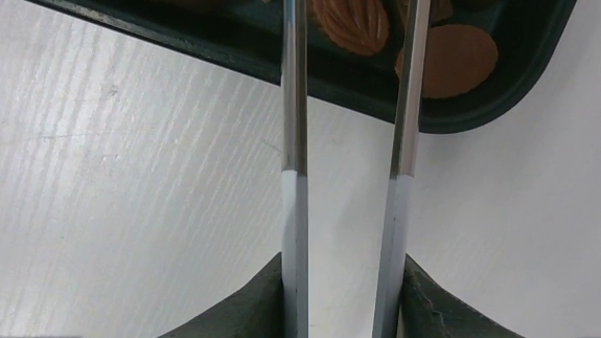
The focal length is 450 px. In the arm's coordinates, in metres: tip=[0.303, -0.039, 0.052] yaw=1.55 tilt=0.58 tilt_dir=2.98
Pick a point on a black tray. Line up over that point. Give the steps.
Black tray: pixel (233, 39)
Going straight down, the gripper lands at: (333, 215)
Gap right in the image ≈ -0.034 m
Gap up in the image ≈ 0.070 m
Image right, in the arm's axes = (cos(yaw), sin(yaw)) = (cos(1.55), sin(1.55)) = (0.021, 1.000)
Image up, in the arm's axes = (-sin(yaw), cos(yaw)) = (-1.000, 0.021)
Move = gap right · image right + gap up · image up = -0.034 · (0.021, 1.000) + 0.070 · (-1.000, 0.021) = (-0.071, -0.033) m
New position = tip + move = (0.303, -0.039) + (-0.071, -0.033) = (0.232, -0.072) m
Length of the move = √((-0.071)² + (-0.033)²) = 0.078 m
Lined up before moving (within 0.02 m)? 0.078 ≥ 0.02, so no
